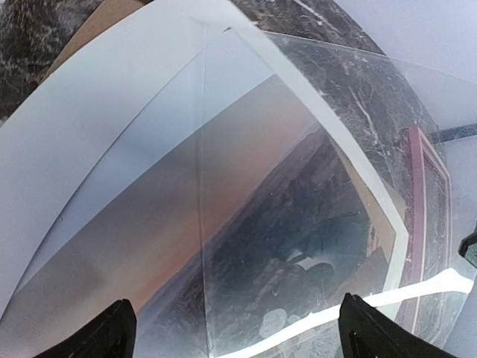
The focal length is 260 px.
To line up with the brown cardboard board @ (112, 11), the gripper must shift left.
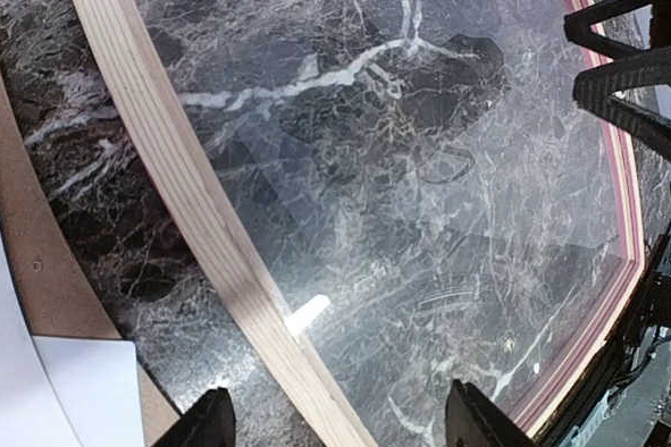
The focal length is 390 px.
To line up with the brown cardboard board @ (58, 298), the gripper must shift left.
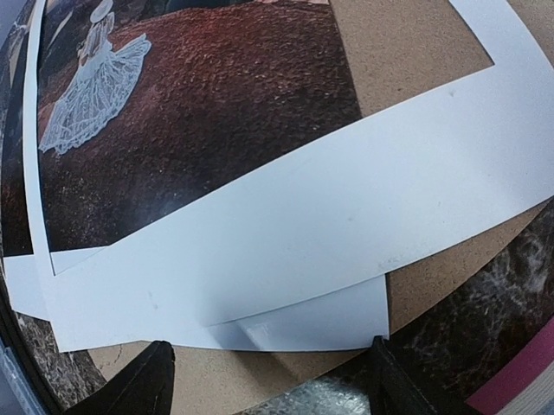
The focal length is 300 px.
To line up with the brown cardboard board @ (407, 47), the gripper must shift right.
